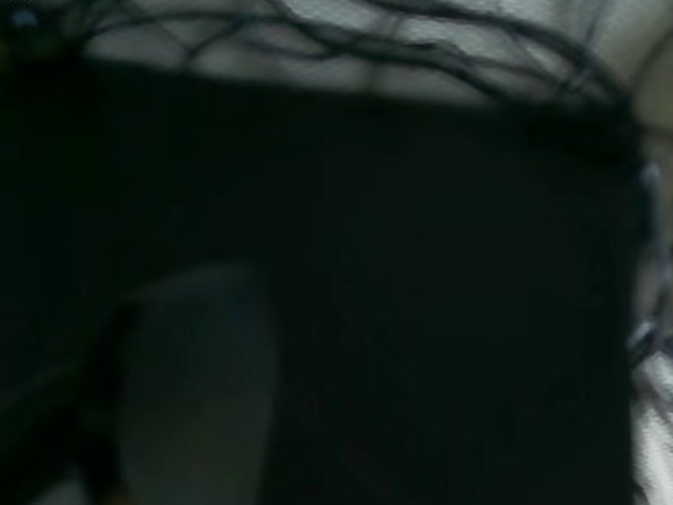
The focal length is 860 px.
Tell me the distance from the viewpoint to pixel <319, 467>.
It's about 33.9 cm away.
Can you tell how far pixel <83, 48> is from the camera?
65.3 cm.
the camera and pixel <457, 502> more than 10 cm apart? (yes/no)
yes
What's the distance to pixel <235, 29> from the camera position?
61.9 cm, roughly.
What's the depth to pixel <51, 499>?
About 7.6 cm from the camera.
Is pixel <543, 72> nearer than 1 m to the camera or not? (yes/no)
yes
